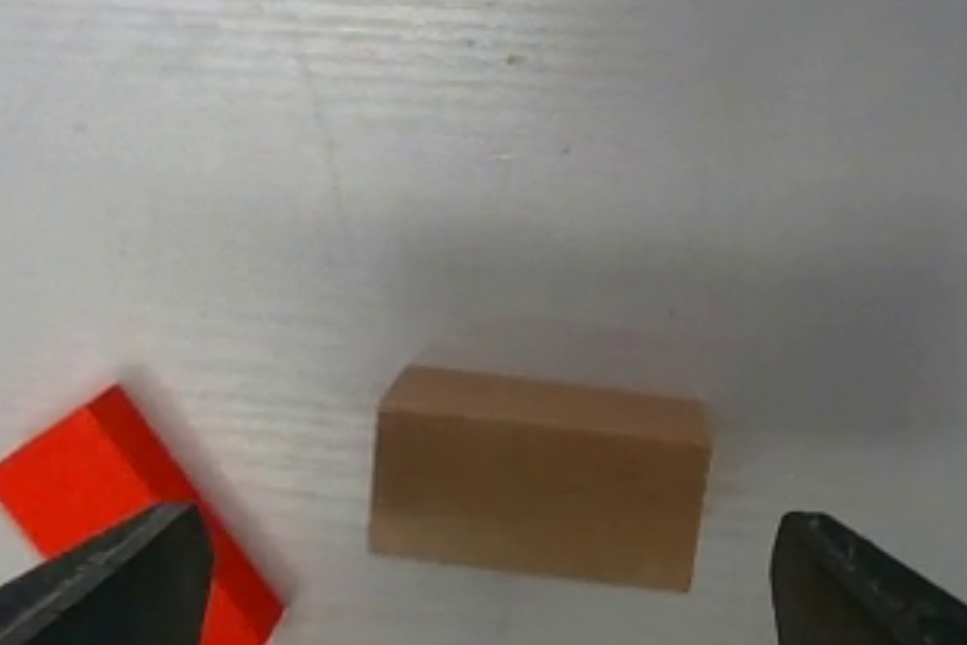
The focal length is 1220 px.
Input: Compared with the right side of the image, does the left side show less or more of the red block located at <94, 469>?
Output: More
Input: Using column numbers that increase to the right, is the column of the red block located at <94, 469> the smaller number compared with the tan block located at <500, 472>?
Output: Yes
